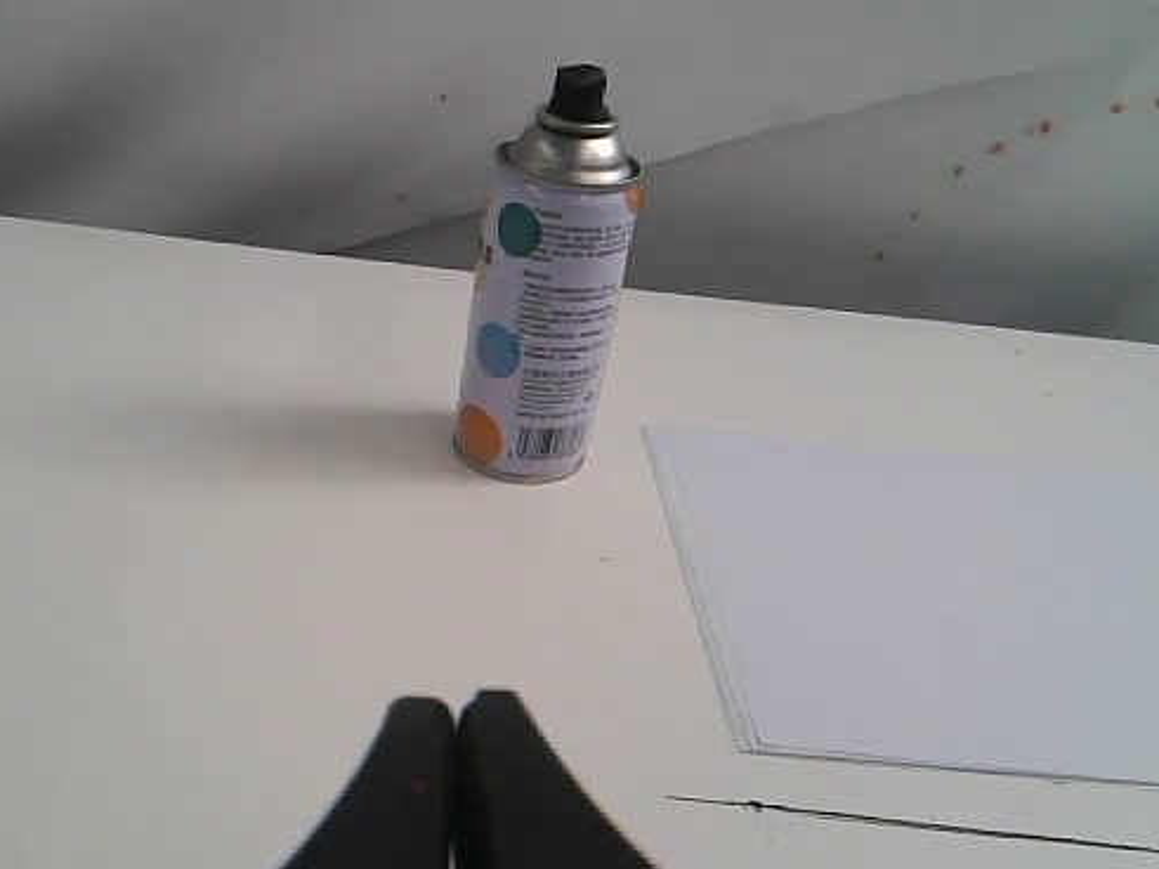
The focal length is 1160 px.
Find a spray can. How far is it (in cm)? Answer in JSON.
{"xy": [567, 199], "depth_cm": 43.9}
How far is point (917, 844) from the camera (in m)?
0.354
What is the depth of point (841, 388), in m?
0.611
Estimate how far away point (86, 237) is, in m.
0.674
